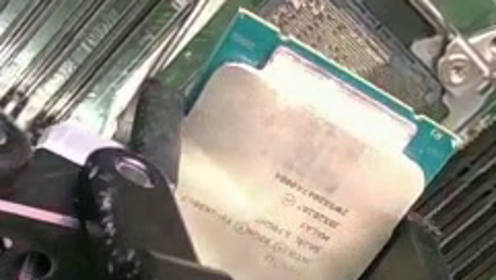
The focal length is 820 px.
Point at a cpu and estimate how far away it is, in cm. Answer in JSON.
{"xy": [315, 202], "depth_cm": 14.4}
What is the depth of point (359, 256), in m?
0.150
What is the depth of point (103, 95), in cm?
22.8
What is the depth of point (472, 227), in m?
0.245
